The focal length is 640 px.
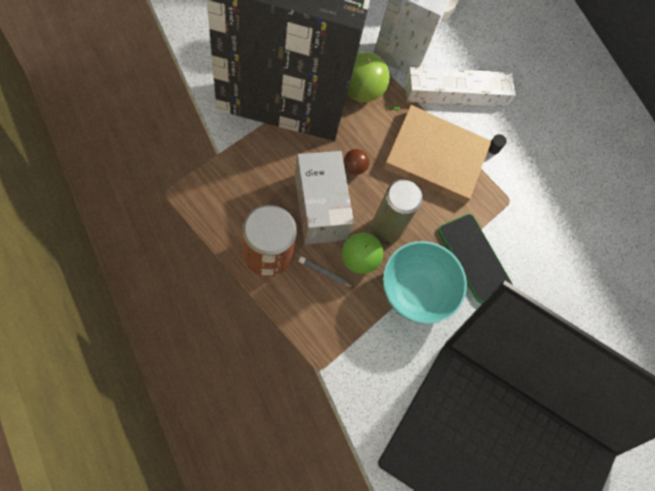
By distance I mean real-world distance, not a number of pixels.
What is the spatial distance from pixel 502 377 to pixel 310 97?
510mm

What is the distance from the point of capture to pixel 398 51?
1.09 metres

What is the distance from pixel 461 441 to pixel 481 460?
38mm

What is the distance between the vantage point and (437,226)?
1039 millimetres

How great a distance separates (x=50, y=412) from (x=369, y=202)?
578 mm

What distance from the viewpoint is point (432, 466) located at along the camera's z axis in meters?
0.90

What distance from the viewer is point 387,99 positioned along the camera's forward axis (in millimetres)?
1111

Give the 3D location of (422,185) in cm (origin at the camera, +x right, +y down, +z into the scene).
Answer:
(15.9, -10.0, 106.1)

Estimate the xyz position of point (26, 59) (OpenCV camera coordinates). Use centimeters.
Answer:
(-87.2, -54.0, 191.2)

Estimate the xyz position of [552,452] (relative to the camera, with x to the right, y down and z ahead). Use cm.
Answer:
(33.1, 30.5, 92.4)

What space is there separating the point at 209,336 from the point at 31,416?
113.9cm

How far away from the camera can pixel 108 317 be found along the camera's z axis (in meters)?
1.45

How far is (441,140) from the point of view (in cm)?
106.8

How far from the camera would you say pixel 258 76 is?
94.7 cm

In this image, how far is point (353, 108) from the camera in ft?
3.60

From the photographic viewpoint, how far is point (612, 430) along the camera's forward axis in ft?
2.94

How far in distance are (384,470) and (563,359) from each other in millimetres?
292

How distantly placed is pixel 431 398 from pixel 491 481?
0.14 m
